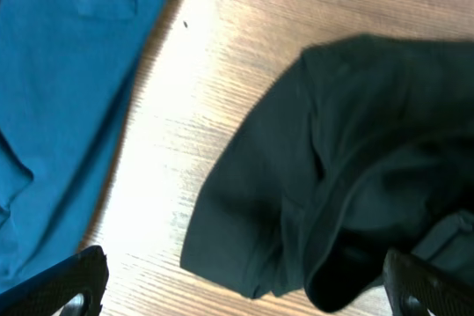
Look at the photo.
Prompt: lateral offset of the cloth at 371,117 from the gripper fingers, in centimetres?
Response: Right: 8.1 cm

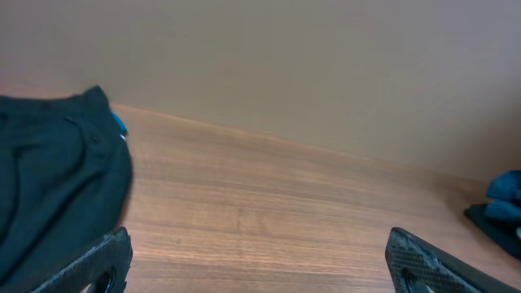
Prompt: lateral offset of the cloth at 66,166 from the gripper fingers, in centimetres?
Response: Left: 23.9 cm

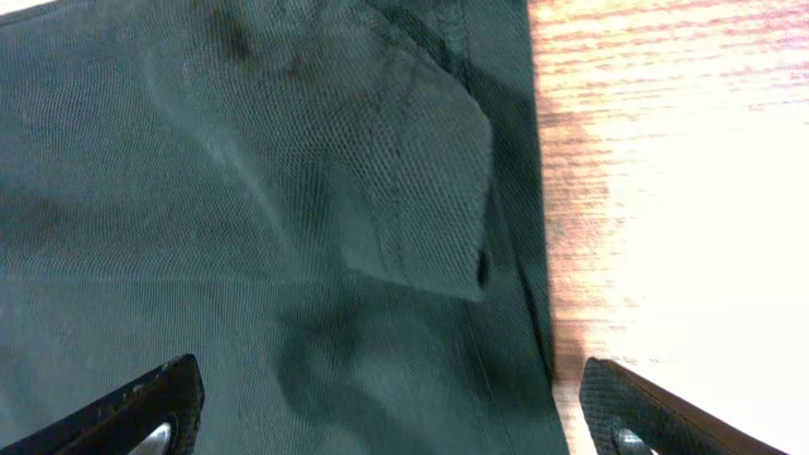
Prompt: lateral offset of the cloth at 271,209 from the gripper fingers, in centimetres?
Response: Left: 3.3 cm

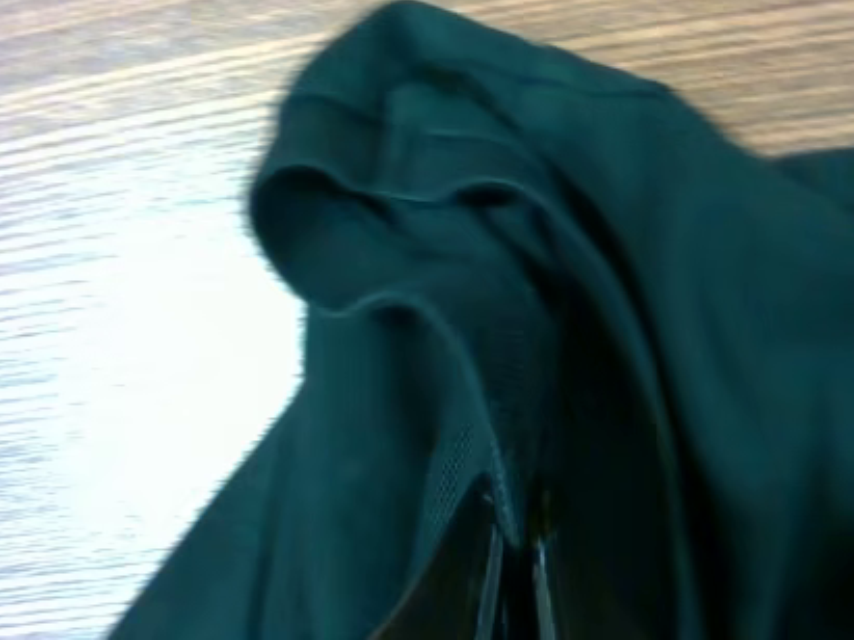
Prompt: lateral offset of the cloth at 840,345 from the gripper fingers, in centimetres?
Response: Right: 5.9 cm

